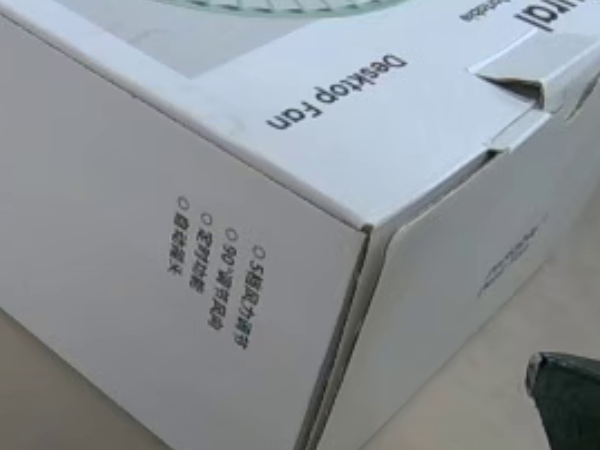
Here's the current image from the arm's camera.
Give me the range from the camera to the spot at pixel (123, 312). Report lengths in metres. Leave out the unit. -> 0.178
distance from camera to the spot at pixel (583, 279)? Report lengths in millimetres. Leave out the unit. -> 273
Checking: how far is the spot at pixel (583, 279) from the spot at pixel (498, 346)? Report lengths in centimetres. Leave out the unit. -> 4.6
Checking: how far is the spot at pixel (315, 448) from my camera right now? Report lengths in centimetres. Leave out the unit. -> 16.4
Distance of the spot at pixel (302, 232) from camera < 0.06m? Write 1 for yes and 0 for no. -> 0
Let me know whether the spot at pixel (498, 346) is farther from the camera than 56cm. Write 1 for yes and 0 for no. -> 0
